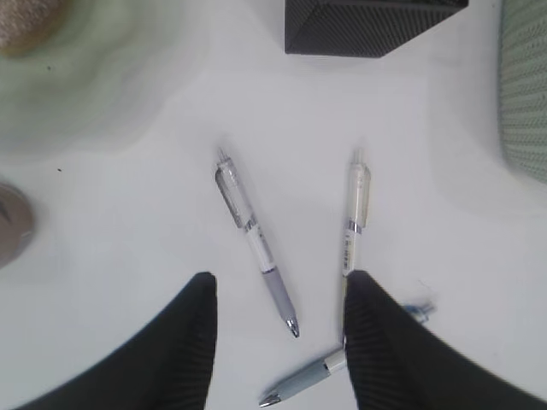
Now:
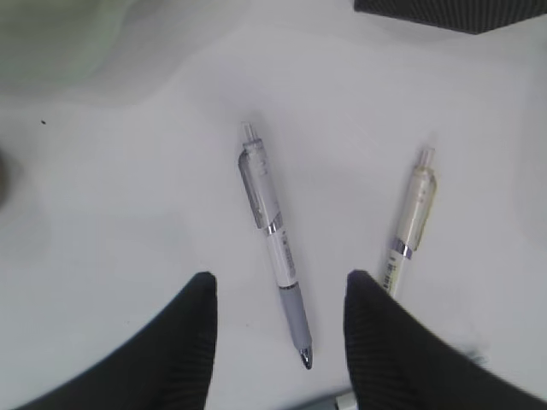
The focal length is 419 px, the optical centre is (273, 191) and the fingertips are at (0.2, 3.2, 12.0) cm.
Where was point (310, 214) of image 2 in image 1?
[278, 211]
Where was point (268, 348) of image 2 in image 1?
[261, 325]
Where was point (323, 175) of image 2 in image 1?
[283, 180]
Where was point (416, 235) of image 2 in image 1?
[362, 214]
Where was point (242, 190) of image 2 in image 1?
[221, 200]
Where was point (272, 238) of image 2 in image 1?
[250, 233]
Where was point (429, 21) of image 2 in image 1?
[343, 53]
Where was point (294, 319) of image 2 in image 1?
[278, 297]
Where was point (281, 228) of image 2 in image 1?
[256, 224]
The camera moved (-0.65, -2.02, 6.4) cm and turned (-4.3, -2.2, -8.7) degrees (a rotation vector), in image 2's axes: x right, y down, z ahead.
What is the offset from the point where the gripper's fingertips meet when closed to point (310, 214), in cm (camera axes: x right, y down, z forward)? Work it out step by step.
Same point in image 1: (278, 211)
Lens distortion: small
Corrected for the turn = (278, 211) rotated by (4.3, 2.2, 8.7) degrees = (293, 181)
Disparity in y = 181 - 214 = -33 px
Pixels from centre = 181 - 191 = -10 px
Depth = (focal length * move down - pixels from centre * move ahead) / disparity = (419 * (-2.02) - (-10) * 6.4) / (-33) = (-846.38 - (-64)) / (-33) = -782.38 / (-33) = 23.7 cm
Right of the camera = (x - centre x) * depth / focal length = (310 - 273) * 23.7 / 419 = 2.1 cm
Down from the camera = (y - centre y) * depth / focal length = (214 - 191) * 23.7 / 419 = 1.3 cm
Offset = (right, down, depth) - fingertips = (2.1, 1.3, 23.7) - (0.2, 3.2, 12.0) = (1.9, -1.9, 11.7) cm
If I closed now, would that point be between the fingertips? no
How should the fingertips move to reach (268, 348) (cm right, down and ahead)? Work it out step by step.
Same point in image 1: (261, 325)
Lens distortion: small
Corrected for the turn = (261, 325) rotated by (4.3, 2.2, 8.7) degrees = (260, 289)
Disparity in y = 289 - 348 = -59 px
Pixels from centre = 289 - 191 = 98 px
Depth = (focal length * move down - pixels from centre * move ahead) / disparity = (419 * (-2.02) - 98 * 6.4) / (-59) = (-846.38 - 627.2) / (-59) = -1473.58 / (-59) = 25.0 cm
Right of the camera = (x - centre x) * depth / focal length = (268 - 273) * 25.0 / 419 = -0.3 cm
Down from the camera = (y - centre y) * depth / focal length = (348 - 191) * 25.0 / 419 = 9.4 cm
Offset = (right, down, depth) - fingertips = (-0.3, 9.4, 25.0) - (0.2, 3.2, 12.0) = (-0.5, 6.2, 13.0) cm
If I closed now, would that point be between the fingertips? no
